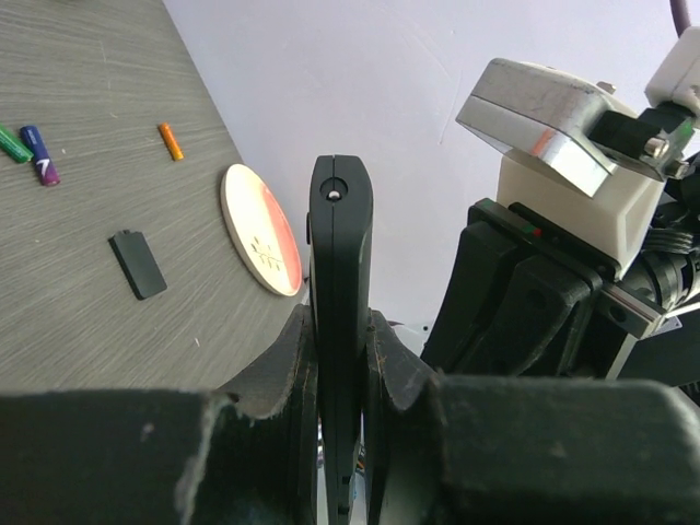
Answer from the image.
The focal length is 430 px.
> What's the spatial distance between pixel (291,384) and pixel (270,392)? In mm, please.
6 mm
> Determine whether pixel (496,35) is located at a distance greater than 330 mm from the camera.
yes
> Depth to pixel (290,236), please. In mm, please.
736 mm
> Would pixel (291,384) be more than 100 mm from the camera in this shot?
no
